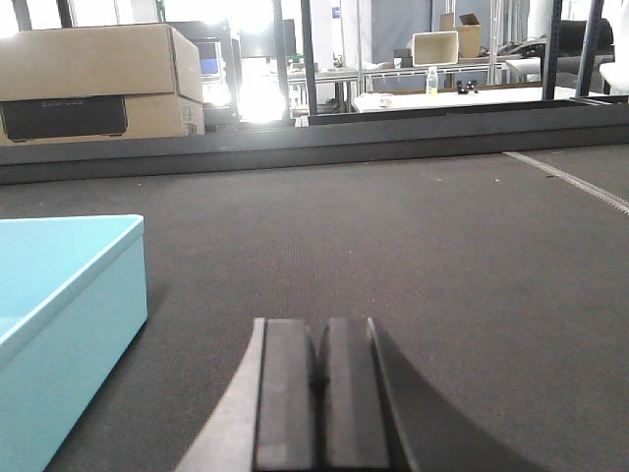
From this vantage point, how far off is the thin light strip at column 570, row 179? 79.7 centimetres
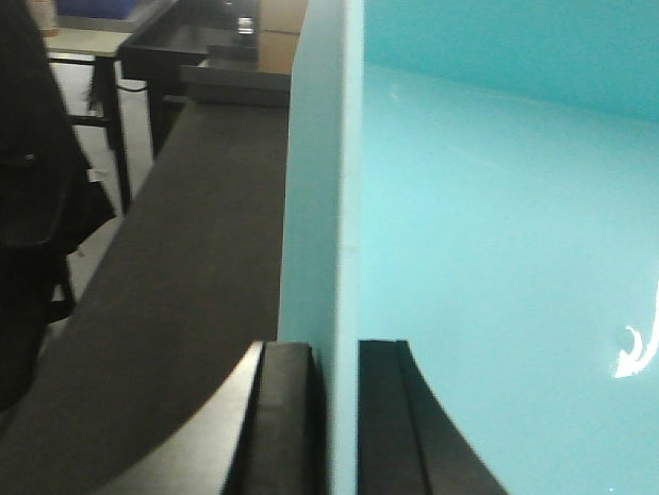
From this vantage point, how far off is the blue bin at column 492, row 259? 21.7 centimetres
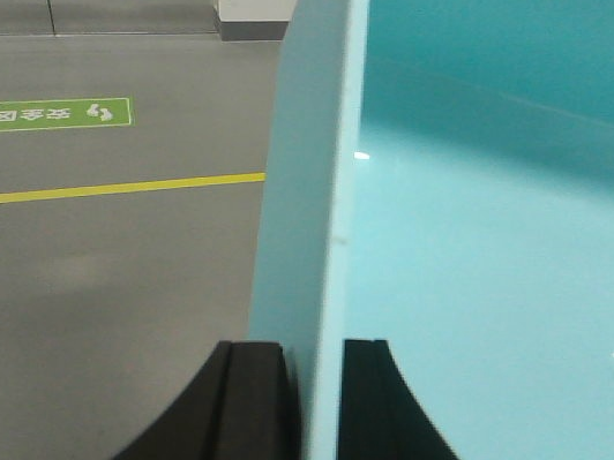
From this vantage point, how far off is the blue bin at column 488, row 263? 22.6 centimetres
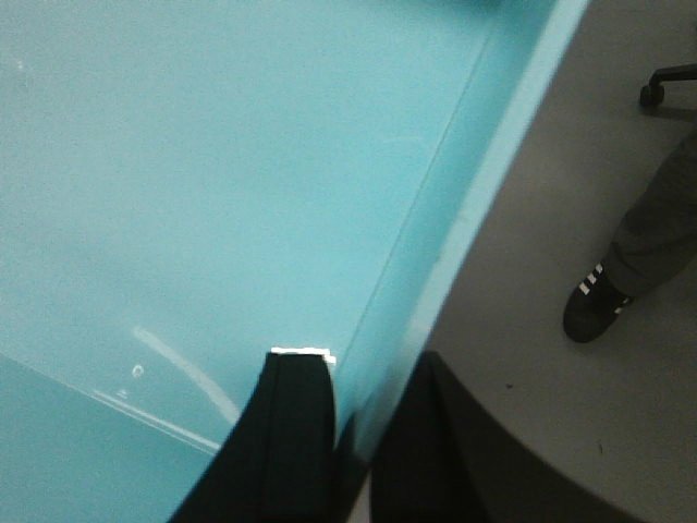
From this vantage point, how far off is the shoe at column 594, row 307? 117.4 centimetres
